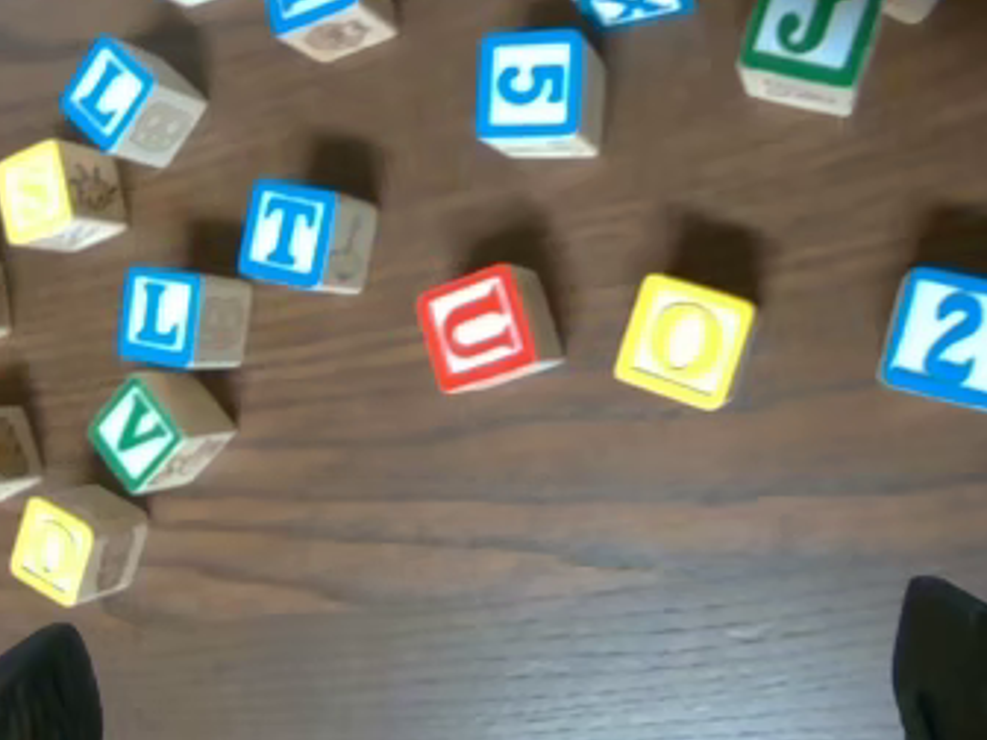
Which has fewer pixel columns between it and the image's left edge: the yellow-topped cube at x=54, y=180 or the yellow block at x=688, y=330?
(1) the yellow block (2) the yellow-topped cube
2
If I tell a helper to swap the yellow-topped cube at x=54, y=180 with the yellow block at x=688, y=330, in which direction would they carry the yellow-topped cube at x=54, y=180 across the image, right or left?
(1) left (2) right
2
